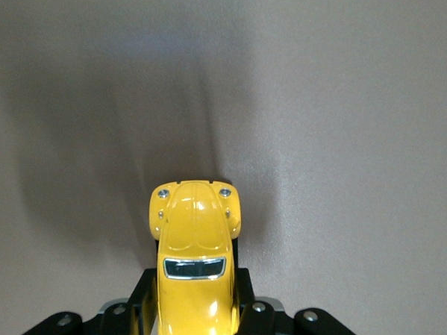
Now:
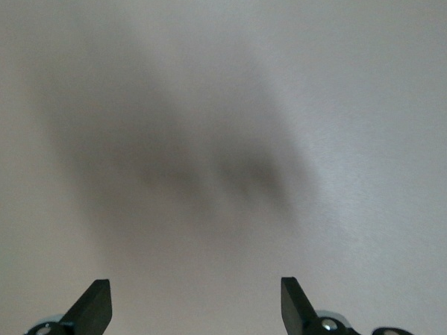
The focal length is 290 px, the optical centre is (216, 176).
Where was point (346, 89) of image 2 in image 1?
out of view
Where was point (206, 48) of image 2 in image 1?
[321, 294]
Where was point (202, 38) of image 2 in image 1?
[321, 278]
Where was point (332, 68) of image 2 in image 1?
out of view
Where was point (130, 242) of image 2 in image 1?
out of view
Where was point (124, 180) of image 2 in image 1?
out of view
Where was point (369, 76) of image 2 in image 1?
out of view
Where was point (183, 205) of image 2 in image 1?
out of view
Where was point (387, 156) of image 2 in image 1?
out of view
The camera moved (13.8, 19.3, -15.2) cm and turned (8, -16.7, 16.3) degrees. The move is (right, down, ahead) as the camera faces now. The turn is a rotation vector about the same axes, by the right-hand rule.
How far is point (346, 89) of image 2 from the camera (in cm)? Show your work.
Same point in image 1: out of view, so can't triangulate
Depth by eye ~ 25.8 cm
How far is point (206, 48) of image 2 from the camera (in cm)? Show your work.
Same point in image 1: (321, 294)
Lens distortion: small
With the camera's turn undone = (321, 294) rotated by (-8, 16.7, -16.3) degrees = (490, 315)
Disparity in x = 490 - 206 = 284 px
Pixels from centre = 490 - 216 = 274 px
Depth = (focal length * move right - pixels from centre * move ahead) / disparity = (290 * 13.8 - 274 * (-15.2)) / 284 = (4002 - (-4164.8)) / 284 = 8166.8 / 284 = 28.8 cm
